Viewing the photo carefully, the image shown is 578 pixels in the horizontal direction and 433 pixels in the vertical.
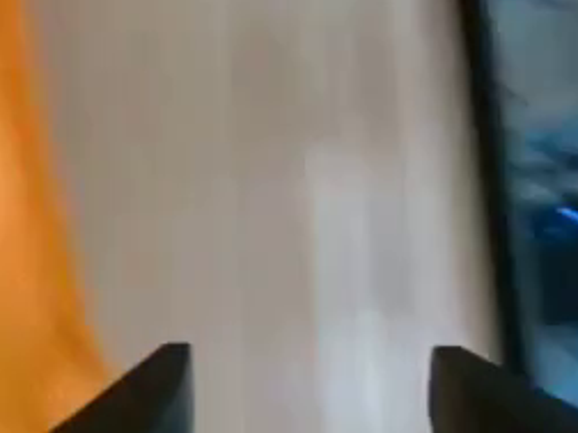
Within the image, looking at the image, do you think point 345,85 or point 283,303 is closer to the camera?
point 283,303

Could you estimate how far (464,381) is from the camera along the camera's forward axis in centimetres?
9.2

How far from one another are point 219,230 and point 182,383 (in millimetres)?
154

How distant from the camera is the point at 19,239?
173 millimetres

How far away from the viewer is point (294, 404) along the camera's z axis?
0.866 feet

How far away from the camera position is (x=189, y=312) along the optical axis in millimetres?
223

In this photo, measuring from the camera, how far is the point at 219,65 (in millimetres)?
261

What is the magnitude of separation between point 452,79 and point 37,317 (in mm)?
372

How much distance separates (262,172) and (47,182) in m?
0.10

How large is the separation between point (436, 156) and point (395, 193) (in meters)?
0.07

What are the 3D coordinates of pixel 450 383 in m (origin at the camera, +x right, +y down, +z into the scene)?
(0.020, 0.021, 0.096)

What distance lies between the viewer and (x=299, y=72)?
1.023ft

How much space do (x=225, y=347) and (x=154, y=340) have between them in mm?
34

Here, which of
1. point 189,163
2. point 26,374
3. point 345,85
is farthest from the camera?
point 345,85

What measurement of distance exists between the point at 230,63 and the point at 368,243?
0.372ft

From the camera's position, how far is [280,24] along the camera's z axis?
0.30m

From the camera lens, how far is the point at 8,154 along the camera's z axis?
17.6cm

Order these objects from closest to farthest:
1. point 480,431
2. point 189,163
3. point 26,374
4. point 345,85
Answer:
point 480,431 → point 26,374 → point 189,163 → point 345,85

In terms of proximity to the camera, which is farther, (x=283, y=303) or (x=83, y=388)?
(x=283, y=303)

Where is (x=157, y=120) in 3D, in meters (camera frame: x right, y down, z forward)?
(-0.041, -0.029, 0.226)

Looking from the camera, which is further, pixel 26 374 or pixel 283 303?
pixel 283 303

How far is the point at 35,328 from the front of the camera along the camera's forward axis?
17.2cm

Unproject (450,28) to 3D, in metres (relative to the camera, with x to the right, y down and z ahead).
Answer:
(0.103, -0.121, 0.501)
